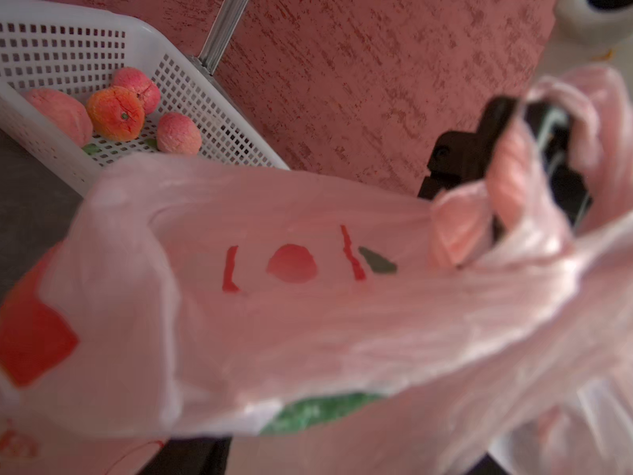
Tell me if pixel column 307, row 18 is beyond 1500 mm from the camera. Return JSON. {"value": false}
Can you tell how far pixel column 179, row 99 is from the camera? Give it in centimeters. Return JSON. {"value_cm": 45}
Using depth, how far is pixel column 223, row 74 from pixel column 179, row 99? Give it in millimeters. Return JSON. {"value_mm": 349}
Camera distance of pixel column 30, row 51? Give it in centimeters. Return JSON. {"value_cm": 30}
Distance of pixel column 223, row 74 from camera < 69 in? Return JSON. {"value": true}
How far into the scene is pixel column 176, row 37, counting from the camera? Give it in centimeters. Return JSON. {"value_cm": 60}
